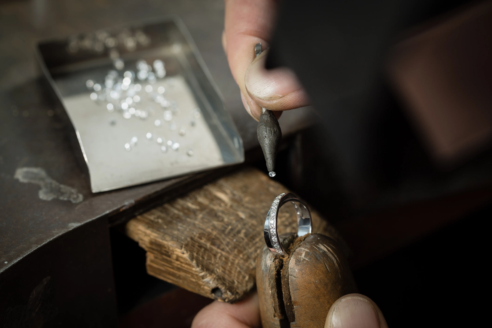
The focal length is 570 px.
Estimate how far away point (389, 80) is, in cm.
12.3
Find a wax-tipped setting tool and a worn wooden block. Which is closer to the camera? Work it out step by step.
Wax-tipped setting tool: at (268, 132), depth ≈ 19.1 cm
Worn wooden block: at (215, 234), depth ≈ 23.4 cm
Comparison: 19.1 < 23.4
Answer: wax-tipped setting tool
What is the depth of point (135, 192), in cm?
23.7
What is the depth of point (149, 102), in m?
0.29
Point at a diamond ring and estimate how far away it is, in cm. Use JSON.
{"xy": [273, 221], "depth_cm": 19.5}
